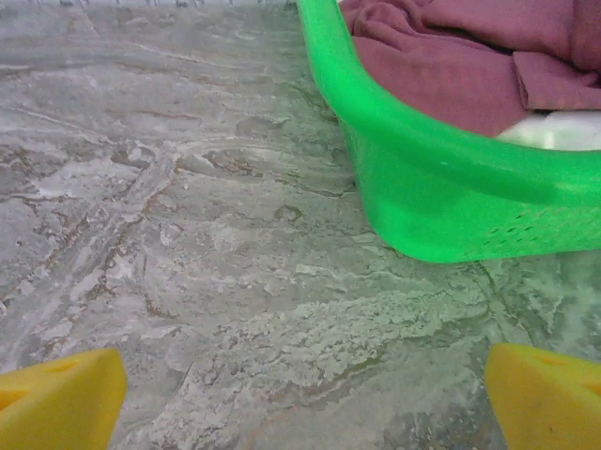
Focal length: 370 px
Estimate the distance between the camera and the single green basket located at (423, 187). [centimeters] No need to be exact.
13 centimeters
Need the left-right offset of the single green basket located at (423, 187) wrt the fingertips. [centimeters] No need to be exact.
Right by 4 centimeters
